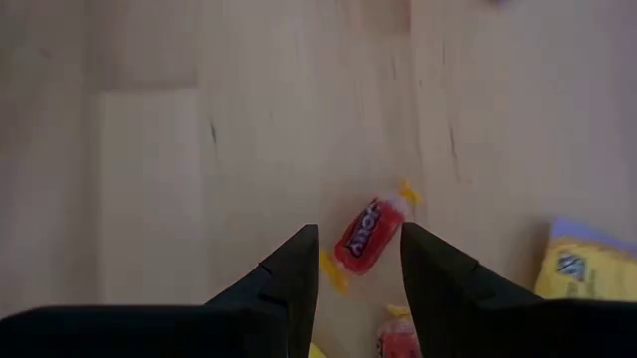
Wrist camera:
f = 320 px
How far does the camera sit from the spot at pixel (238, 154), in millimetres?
132 millimetres

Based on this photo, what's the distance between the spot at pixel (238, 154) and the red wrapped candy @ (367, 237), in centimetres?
6.2 centimetres

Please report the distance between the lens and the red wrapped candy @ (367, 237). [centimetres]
12.5 centimetres

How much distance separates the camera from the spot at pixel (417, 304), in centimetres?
8.7 centimetres

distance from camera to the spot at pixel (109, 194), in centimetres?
12.8 centimetres

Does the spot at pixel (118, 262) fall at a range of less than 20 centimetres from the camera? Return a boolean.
true

